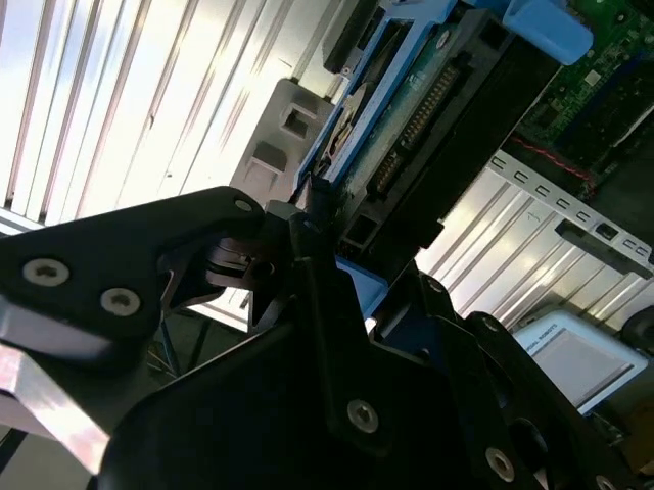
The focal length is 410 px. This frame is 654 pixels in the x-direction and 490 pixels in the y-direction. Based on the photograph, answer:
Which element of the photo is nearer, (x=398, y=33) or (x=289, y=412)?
(x=289, y=412)

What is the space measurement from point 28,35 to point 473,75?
482 mm

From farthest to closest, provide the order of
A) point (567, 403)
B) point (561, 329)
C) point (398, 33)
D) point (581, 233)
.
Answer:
point (561, 329), point (581, 233), point (398, 33), point (567, 403)

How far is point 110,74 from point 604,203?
1.839ft

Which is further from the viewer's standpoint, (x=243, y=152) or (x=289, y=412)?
(x=243, y=152)

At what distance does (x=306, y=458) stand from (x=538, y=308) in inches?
24.12

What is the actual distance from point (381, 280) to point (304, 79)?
35.5cm

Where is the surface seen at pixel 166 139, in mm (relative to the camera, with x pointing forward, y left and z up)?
(459, 182, 117)

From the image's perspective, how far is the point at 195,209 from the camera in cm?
10.2

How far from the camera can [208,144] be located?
1.519 ft

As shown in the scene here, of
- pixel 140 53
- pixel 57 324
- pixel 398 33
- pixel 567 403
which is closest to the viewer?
pixel 57 324

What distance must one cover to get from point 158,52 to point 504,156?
0.351 metres

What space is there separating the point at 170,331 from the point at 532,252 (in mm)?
1456

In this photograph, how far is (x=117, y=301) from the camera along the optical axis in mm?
70

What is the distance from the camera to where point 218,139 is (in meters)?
0.460

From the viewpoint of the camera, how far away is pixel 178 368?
1.487m

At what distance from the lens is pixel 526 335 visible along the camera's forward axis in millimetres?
567

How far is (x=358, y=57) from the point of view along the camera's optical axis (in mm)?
263

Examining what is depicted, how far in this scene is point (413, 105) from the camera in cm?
11.3

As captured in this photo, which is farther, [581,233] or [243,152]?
[243,152]

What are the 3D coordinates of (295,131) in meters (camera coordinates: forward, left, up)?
(0.413, 0.030, 0.113)

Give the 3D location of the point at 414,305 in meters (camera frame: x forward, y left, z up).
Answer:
(0.122, -0.027, -0.019)

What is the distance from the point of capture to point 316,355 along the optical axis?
0.251 ft
